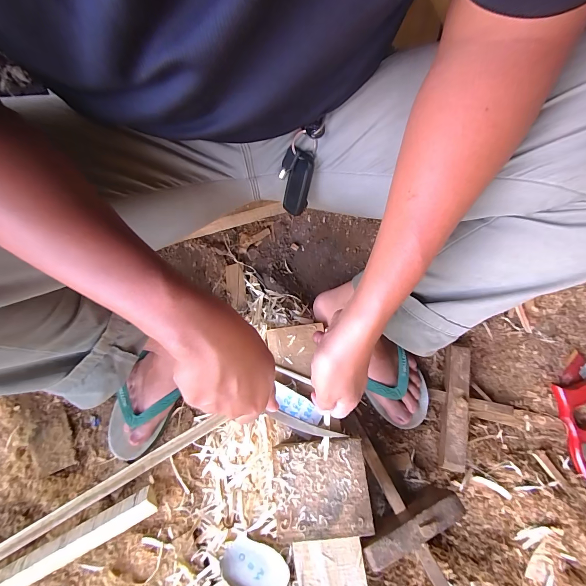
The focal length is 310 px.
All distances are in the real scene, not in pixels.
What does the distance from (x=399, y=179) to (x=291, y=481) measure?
1.214 feet

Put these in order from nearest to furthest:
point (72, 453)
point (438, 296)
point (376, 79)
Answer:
point (376, 79)
point (438, 296)
point (72, 453)

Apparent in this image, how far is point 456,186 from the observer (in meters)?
0.239

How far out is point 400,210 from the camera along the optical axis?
0.859 feet

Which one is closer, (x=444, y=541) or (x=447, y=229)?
(x=447, y=229)

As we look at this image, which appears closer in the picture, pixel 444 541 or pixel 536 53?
pixel 536 53

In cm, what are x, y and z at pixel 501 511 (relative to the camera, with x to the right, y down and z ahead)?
(31.9, 33.4, 48.0)

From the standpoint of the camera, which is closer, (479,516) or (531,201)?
(531,201)

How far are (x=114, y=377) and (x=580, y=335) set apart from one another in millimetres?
780

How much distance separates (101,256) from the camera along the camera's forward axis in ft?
0.722

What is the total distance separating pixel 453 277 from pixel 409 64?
0.222 meters

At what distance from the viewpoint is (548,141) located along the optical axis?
24.8 cm

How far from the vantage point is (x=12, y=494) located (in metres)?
0.503

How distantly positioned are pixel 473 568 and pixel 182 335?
0.549 metres

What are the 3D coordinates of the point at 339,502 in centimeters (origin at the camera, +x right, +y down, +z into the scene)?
(5.7, 25.6, 38.3)

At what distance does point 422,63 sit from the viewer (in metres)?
0.304

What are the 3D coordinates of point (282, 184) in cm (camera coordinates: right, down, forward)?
(-1.3, -13.8, 39.7)

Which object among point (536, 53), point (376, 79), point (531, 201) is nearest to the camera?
point (536, 53)

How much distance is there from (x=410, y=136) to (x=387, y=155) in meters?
0.070

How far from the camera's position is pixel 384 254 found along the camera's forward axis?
272 mm

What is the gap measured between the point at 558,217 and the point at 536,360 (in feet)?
1.305

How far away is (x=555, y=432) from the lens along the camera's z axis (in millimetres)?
508

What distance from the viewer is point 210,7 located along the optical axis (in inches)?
6.51
